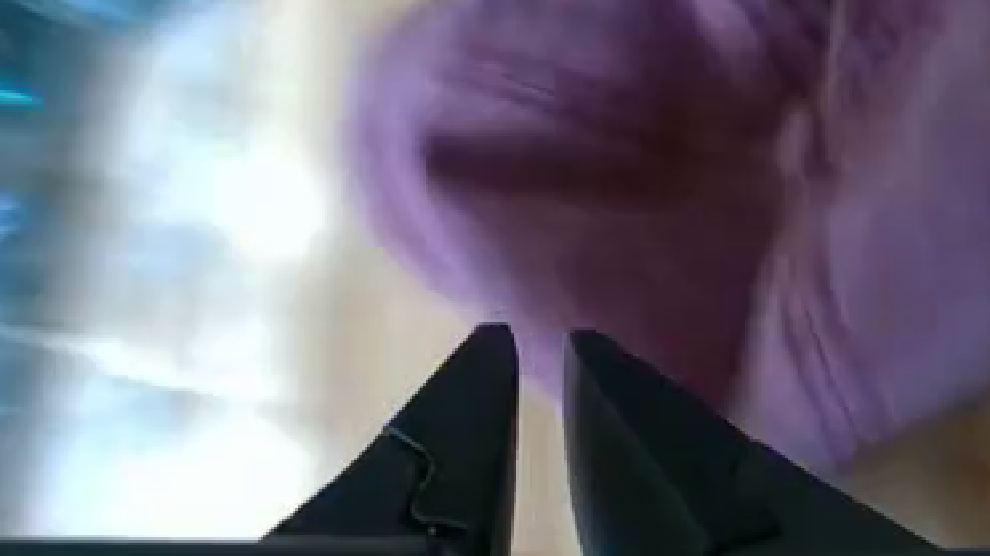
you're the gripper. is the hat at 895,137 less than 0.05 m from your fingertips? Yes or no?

No

